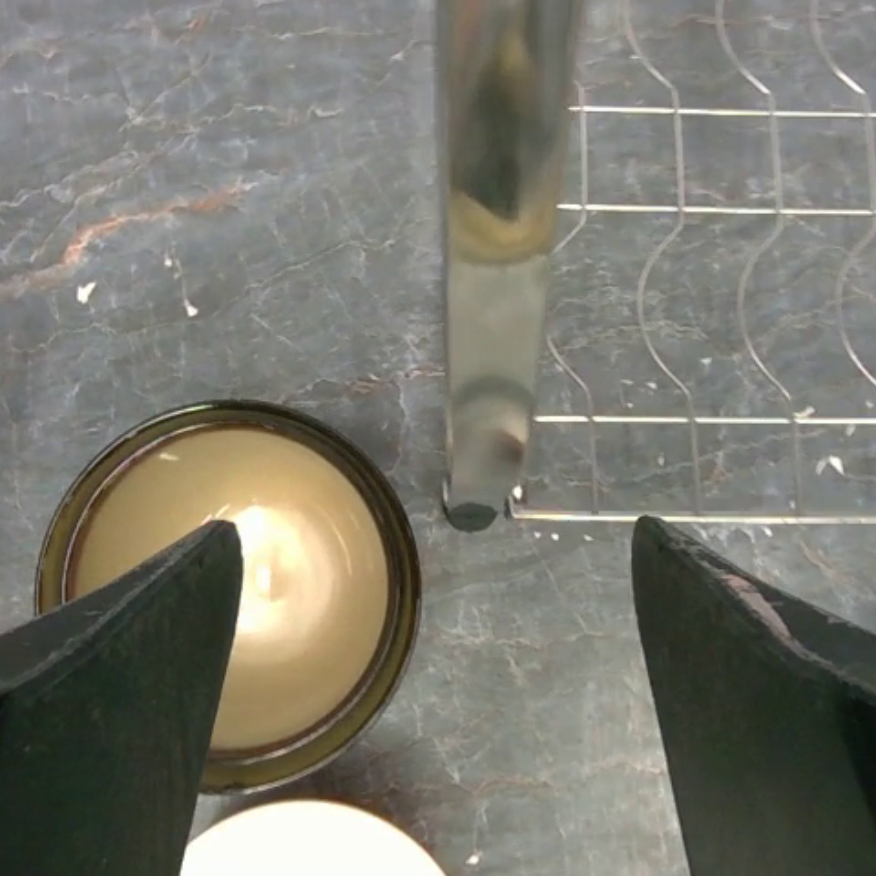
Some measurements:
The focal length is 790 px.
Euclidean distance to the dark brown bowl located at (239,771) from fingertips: 15.0 centimetres.
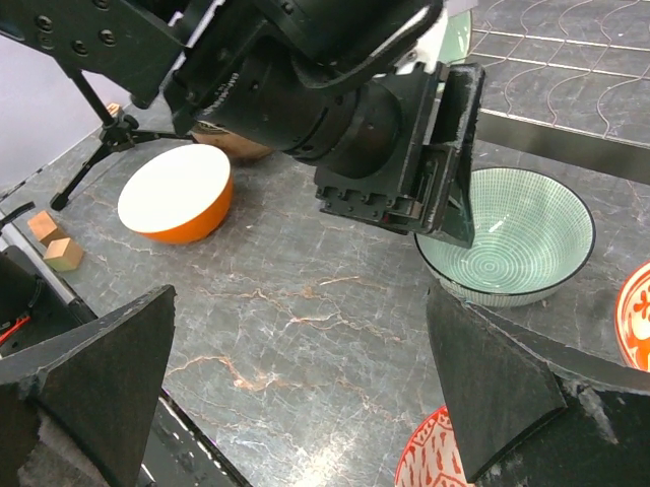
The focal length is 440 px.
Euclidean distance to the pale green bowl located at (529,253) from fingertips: 23.8 centimetres.
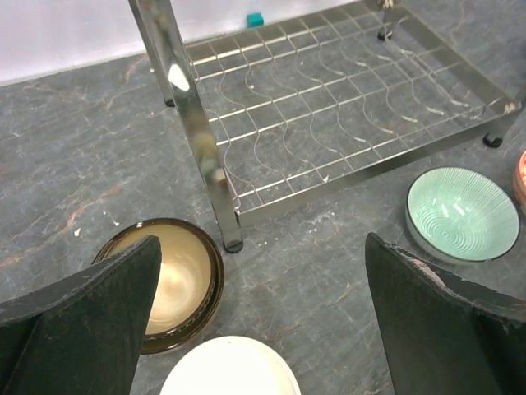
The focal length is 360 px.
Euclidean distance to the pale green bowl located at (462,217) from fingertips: 34.0 centimetres.
